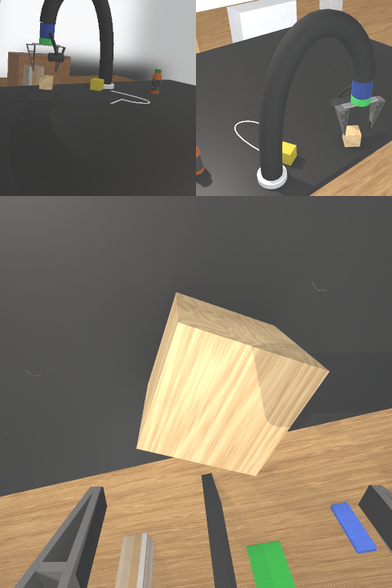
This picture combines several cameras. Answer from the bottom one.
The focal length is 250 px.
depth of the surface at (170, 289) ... 0.116 m
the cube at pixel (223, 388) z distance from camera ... 0.085 m
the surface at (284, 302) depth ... 0.123 m
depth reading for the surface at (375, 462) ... 1.360 m
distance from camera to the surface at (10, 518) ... 1.406 m
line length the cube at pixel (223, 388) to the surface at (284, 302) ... 0.065 m
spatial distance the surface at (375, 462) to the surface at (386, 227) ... 1.553 m
